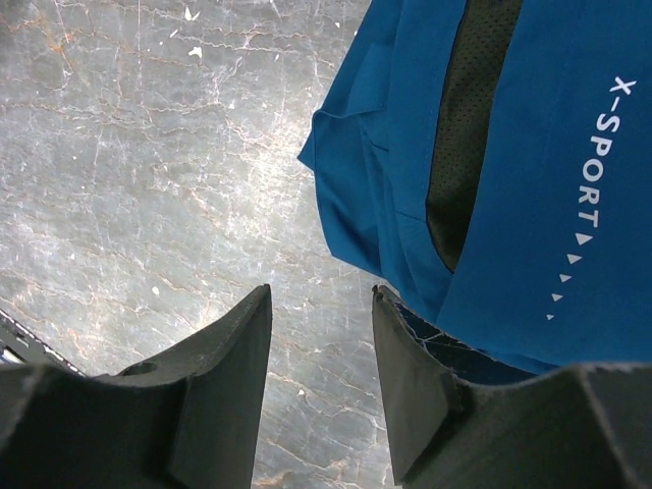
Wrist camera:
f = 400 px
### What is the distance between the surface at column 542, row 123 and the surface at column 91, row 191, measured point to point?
35.4 centimetres.

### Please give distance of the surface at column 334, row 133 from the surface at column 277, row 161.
6.4 centimetres.

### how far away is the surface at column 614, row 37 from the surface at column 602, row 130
3.2 centimetres.

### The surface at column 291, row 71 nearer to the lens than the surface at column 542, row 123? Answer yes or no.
No.

